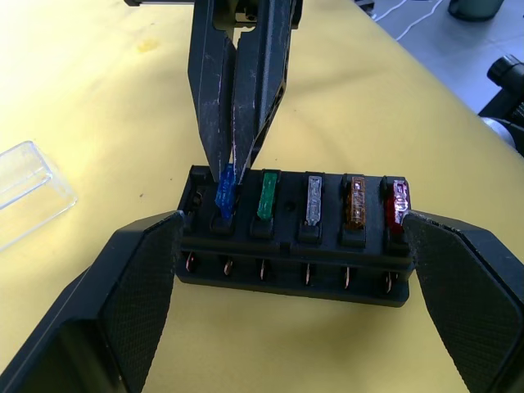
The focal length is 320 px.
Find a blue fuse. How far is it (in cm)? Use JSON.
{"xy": [223, 192], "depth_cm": 11.8}
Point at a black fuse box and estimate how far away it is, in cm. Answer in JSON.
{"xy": [295, 255], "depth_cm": 11.7}
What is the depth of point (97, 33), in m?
0.291
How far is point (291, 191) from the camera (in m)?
0.125
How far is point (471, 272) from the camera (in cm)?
6.7
